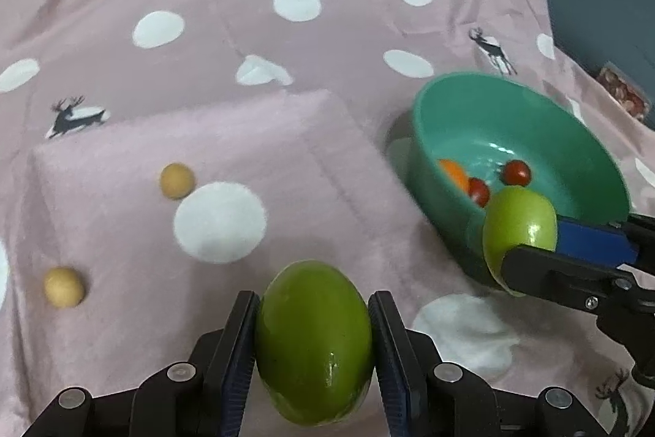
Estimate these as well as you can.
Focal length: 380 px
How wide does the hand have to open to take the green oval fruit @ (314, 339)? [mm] approximately 32 mm
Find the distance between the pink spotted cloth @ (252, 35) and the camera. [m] approximately 0.444 m
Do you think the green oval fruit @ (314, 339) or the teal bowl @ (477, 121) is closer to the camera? the green oval fruit
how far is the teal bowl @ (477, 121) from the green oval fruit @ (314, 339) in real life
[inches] approximately 12.5 in
